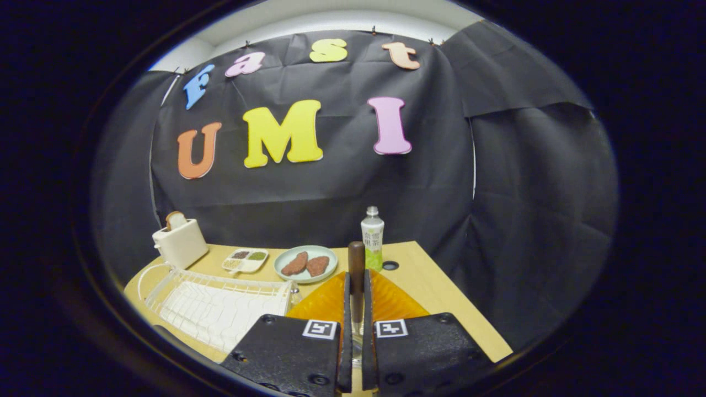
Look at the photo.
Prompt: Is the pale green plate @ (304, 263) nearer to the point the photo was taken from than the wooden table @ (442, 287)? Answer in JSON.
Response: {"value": false}

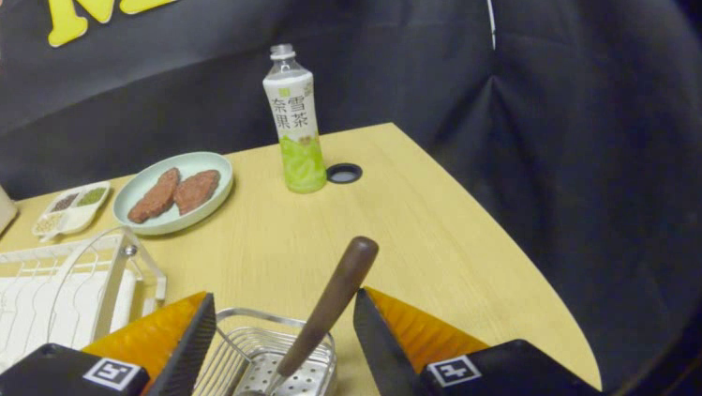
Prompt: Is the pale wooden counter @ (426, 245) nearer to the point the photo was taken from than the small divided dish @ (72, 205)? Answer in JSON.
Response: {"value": true}

